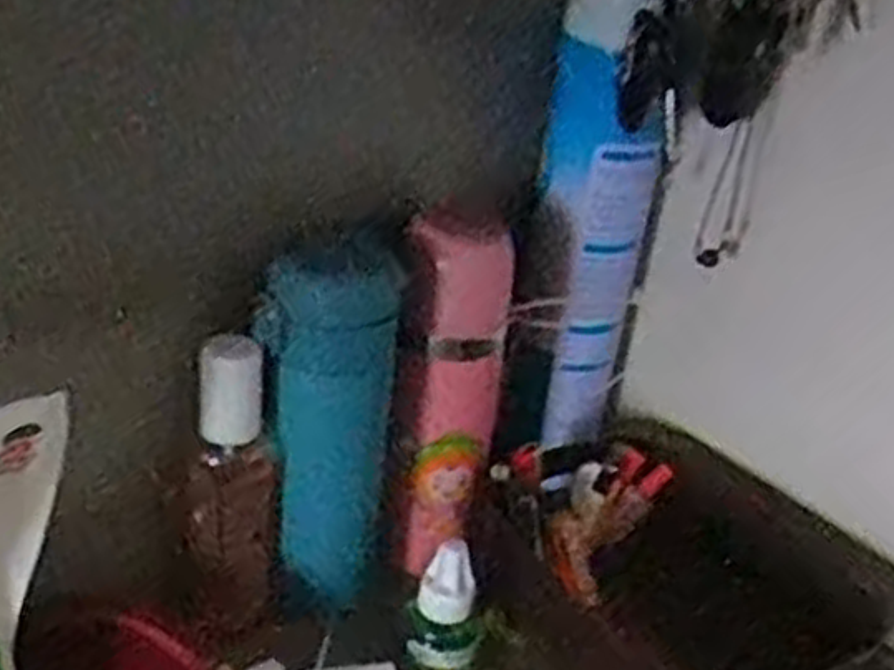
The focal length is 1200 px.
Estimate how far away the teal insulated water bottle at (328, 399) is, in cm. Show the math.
Edges: (361, 229), (319, 611)
Actual size ≈ 19.0 cm
Apparent size = √((361 - 319)² + (611 - 229)²) = 384 px
Depth = focal length · actual size / apparent size = 1200 · 19.0 / 384 = 59.4 cm
